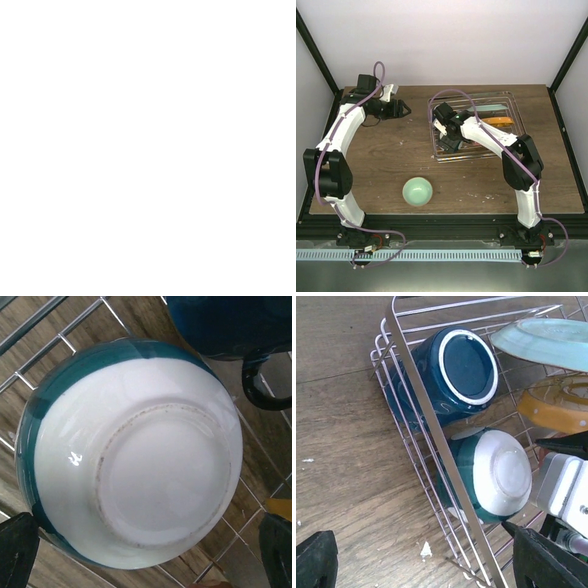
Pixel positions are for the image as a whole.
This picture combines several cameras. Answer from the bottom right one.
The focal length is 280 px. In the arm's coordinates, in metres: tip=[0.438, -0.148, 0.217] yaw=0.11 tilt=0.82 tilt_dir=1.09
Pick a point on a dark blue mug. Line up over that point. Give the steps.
Dark blue mug: pixel (452, 376)
Where the gripper would land: (317, 521)
Offset right in the picture ≈ 0.082 m
Offset up in the picture ≈ 0.122 m
Picture right, in the arm's axes = (cos(yaw), sin(yaw)) = (cos(0.11), sin(0.11)) = (0.994, 0.110)
Picture up, in the arm's axes = (-sin(yaw), cos(yaw)) = (-0.110, 0.994)
Move = offset right * picture right + offset up * picture up = 0.082 * (0.994, 0.110) + 0.122 * (-0.110, 0.994) = (0.068, 0.130) m
Goal = tip + move = (0.438, -0.148) + (0.068, 0.130) = (0.506, -0.018) m
Distance to move = sqrt(0.068^2 + 0.130^2) = 0.147 m
Lined up to begin with (within 0.02 m)? 0.147 >= 0.02, so no
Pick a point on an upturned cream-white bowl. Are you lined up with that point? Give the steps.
Upturned cream-white bowl: pixel (495, 475)
Where the gripper would land: (317, 521)
Offset right in the picture ≈ 0.145 m
Offset up in the picture ≈ 0.042 m
Picture right, in the arm's axes = (cos(yaw), sin(yaw)) = (cos(0.11), sin(0.11)) = (0.994, 0.110)
Picture up, in the arm's axes = (-sin(yaw), cos(yaw)) = (-0.110, 0.994)
Move = offset right * picture right + offset up * picture up = 0.145 * (0.994, 0.110) + 0.042 * (-0.110, 0.994) = (0.140, 0.058) m
Goal = tip + move = (0.438, -0.148) + (0.140, 0.058) = (0.578, -0.090) m
Distance to move = sqrt(0.140^2 + 0.058^2) = 0.152 m
Lined up (within 0.02 m)? 0.152 >= 0.02, so no
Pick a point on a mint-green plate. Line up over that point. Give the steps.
Mint-green plate: pixel (569, 344)
Where the gripper would land: (317, 521)
Offset right in the picture ≈ 0.228 m
Offset up in the picture ≈ 0.186 m
Picture right, in the arm's axes = (cos(yaw), sin(yaw)) = (cos(0.11), sin(0.11)) = (0.994, 0.110)
Picture up, in the arm's axes = (-sin(yaw), cos(yaw)) = (-0.110, 0.994)
Move = offset right * picture right + offset up * picture up = 0.228 * (0.994, 0.110) + 0.186 * (-0.110, 0.994) = (0.206, 0.210) m
Goal = tip + move = (0.438, -0.148) + (0.206, 0.210) = (0.644, 0.062) m
Distance to move = sqrt(0.206^2 + 0.210^2) = 0.294 m
Lined up to begin with (within 0.02 m)? 0.294 >= 0.02, so no
